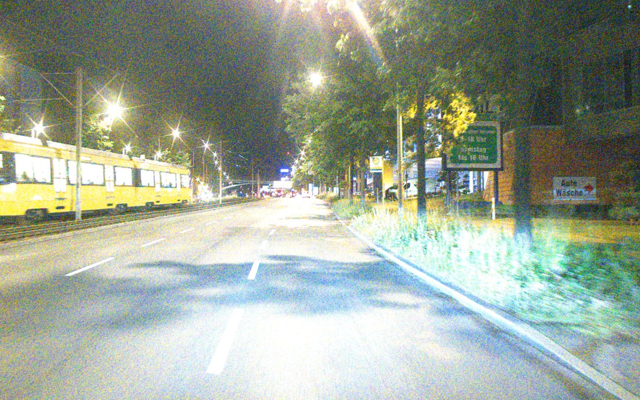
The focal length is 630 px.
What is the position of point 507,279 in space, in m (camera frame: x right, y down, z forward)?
(2.70, 1.09, 9.10)

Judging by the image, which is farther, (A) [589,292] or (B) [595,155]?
(B) [595,155]

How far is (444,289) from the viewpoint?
1037cm

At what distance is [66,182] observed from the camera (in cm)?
3142

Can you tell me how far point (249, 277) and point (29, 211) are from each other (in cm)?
1955

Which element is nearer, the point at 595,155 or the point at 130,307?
the point at 130,307

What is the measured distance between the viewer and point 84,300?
898 centimetres

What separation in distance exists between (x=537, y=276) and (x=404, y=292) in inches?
79.8

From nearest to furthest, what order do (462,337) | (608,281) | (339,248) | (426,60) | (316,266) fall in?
(462,337)
(608,281)
(316,266)
(426,60)
(339,248)

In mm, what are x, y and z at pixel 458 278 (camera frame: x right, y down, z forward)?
(2251, 1209, 10276)

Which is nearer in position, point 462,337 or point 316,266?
point 462,337

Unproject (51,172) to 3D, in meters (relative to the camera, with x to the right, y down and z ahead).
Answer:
(-12.83, -1.25, 30.19)

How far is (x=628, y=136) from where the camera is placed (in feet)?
140

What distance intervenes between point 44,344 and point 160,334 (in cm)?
117

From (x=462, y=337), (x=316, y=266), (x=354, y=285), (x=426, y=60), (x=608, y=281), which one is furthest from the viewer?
(x=426, y=60)

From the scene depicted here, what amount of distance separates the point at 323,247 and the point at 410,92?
6.03 metres

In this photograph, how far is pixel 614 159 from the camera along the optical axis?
42.5 m

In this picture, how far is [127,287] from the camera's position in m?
10.2

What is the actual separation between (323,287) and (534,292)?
11.3 feet

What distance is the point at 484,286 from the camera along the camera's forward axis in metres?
9.48

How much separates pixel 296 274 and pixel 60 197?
22.4m

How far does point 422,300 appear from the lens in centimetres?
930

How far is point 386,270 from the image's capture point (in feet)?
42.7
